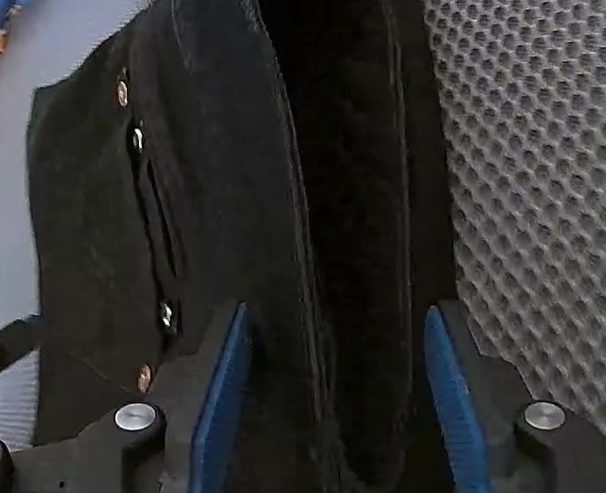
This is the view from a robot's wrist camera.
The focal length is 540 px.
the spot at (136, 467) camera distance: 2.9 inches
depth of the spot at (557, 286): 4.9 inches
camera range gap the spot at (119, 109) over the spot at (409, 149): 2.5 inches
closer to viewer the spot at (4, 116) vs the spot at (60, 27): the spot at (60, 27)
